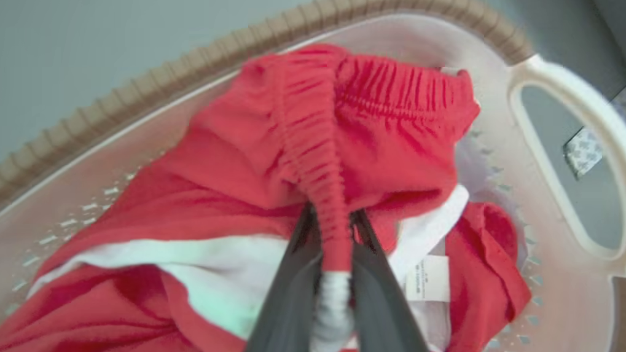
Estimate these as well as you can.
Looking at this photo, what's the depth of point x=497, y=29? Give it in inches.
Approximately 4.6 inches

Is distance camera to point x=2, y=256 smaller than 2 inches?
No

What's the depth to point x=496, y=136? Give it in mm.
Approximately 146 millimeters

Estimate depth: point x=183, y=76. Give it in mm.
Approximately 120 millimeters

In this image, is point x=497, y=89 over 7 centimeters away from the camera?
Yes

